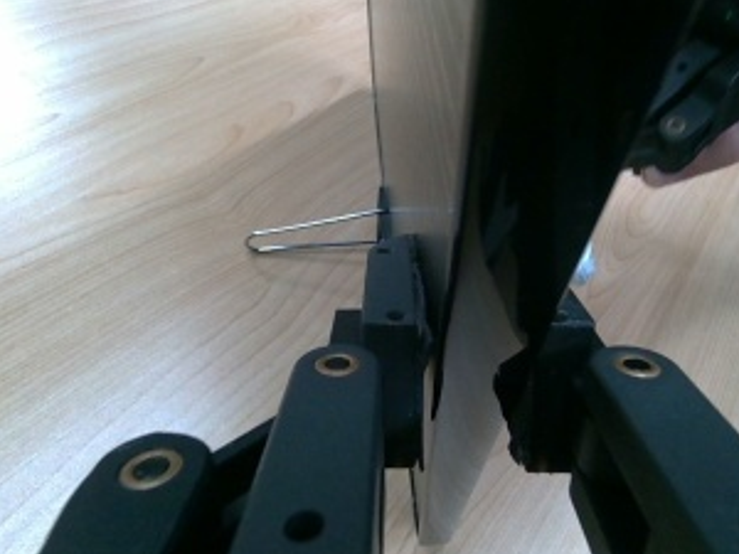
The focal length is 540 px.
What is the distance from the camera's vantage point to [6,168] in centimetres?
26.8

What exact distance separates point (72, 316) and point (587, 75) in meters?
0.243

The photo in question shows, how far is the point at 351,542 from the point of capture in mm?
49

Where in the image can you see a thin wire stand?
(316, 232)

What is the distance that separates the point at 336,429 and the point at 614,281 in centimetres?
30.8

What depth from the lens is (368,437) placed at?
0.063m

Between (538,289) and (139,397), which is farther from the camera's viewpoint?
(139,397)

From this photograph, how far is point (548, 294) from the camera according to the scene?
6.4cm

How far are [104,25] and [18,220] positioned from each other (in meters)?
0.160

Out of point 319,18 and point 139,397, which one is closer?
point 139,397

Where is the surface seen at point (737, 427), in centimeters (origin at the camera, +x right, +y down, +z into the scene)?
(20.8, 8.5, 28.8)

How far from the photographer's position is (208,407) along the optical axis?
227 mm

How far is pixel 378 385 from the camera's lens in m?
0.072

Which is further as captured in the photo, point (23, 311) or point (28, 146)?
point (28, 146)

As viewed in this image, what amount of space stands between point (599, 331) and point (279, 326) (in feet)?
0.596

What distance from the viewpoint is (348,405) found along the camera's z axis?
6.8cm

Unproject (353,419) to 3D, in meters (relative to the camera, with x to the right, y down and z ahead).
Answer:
(-0.002, 0.017, 0.066)

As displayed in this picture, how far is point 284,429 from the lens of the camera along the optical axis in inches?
2.51
